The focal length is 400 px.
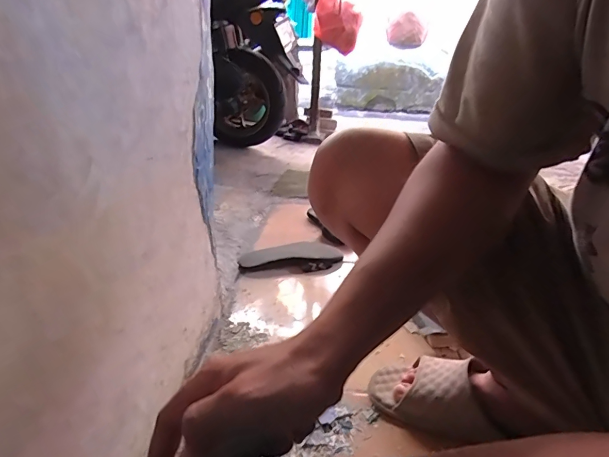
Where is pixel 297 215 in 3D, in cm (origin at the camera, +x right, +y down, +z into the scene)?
(-2.1, -3.8, 122.1)

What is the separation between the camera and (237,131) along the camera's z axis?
6.854ft

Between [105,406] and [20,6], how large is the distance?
29.9 cm

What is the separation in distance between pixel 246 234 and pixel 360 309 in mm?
805

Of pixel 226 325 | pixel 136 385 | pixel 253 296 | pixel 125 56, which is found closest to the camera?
pixel 125 56

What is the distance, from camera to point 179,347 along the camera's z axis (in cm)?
51.5

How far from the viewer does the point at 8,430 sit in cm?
22.9

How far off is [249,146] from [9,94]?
196.7 centimetres

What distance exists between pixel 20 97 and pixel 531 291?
0.408m

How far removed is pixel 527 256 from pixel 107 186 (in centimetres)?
36.8

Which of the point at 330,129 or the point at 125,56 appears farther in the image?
the point at 330,129

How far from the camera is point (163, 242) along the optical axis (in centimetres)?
43.6

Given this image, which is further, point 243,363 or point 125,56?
point 125,56

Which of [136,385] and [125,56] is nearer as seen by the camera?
[125,56]

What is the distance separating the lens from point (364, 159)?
42.4 centimetres

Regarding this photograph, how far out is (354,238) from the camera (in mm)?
413

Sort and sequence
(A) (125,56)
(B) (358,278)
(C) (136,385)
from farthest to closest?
(C) (136,385), (A) (125,56), (B) (358,278)

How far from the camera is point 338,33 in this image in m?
2.345

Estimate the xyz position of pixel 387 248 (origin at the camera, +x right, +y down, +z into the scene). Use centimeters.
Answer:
(5.8, 1.4, 28.5)

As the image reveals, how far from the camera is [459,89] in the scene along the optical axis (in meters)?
0.317

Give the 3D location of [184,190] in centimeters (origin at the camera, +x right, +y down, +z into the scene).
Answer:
(-14.8, -4.6, 49.2)

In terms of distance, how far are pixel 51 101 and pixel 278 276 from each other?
0.659 meters

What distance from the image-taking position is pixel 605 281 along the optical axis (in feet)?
0.859
